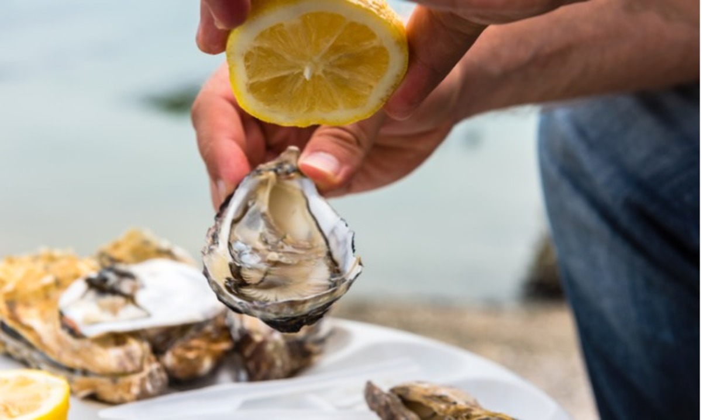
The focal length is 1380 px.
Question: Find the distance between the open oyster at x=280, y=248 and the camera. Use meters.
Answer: 0.583 m

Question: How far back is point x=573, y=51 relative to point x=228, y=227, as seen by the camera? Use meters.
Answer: 0.183 m

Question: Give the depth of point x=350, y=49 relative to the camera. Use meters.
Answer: 0.549 m

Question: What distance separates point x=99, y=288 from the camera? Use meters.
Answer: 0.719 m

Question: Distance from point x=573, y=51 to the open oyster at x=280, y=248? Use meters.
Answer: 0.261 m

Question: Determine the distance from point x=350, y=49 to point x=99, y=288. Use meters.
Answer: 0.239 m

